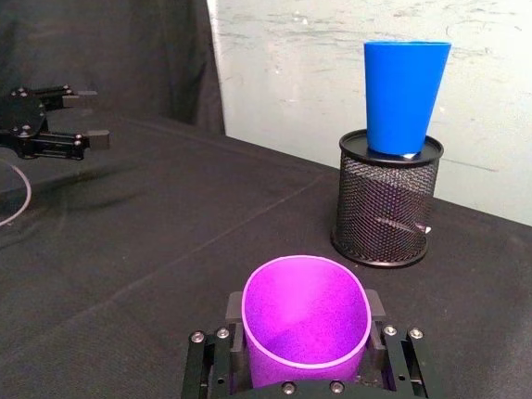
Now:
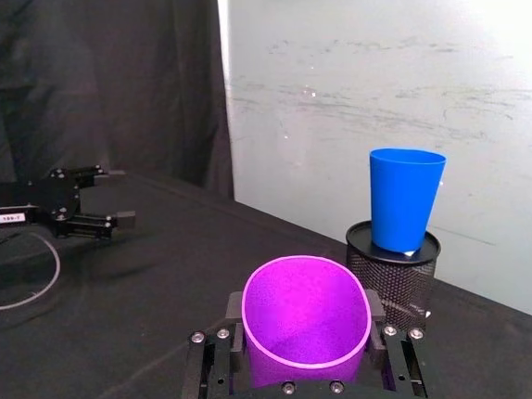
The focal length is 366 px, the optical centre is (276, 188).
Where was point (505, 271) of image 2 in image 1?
[506, 197]
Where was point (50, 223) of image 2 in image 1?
[14, 143]
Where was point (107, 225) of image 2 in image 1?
[77, 143]
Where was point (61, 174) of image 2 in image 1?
[23, 93]
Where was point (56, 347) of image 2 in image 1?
[31, 272]
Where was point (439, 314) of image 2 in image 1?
[440, 229]
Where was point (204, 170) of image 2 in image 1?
[193, 112]
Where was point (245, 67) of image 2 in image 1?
out of view
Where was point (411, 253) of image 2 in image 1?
[410, 156]
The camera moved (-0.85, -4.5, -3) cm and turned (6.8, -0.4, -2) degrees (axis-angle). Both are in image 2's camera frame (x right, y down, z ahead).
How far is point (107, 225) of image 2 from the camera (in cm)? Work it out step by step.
In image 1: (77, 143)
Lens distortion: small
Corrected for the turn = (77, 143) rotated by (-6.8, 0.4, 2) degrees = (83, 180)
Parallax in y = 180 - 225 = -45 px
Pixels from centre = 180 - 188 = -8 px
Depth = (focal length · move down - pixels from centre · move ahead) / parallax = (366 · (-4.5) - (-8) · (-3)) / (-45) = (-1647 - 24) / (-45) = -1671 / (-45) = 37.1 cm
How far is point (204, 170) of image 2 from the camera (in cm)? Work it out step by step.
In image 1: (193, 112)
Lens distortion: small
Corrected for the turn = (193, 112) rotated by (-6.8, 0.4, 2) degrees = (199, 154)
Parallax in y = 154 - 170 = -16 px
Pixels from centre = 154 - 188 = -34 px
Depth = (focal length · move down - pixels from centre · move ahead) / parallax = (366 · (-4.5) - (-34) · (-3)) / (-16) = (-1647 - 102) / (-16) = -1749 / (-16) = 109.3 cm
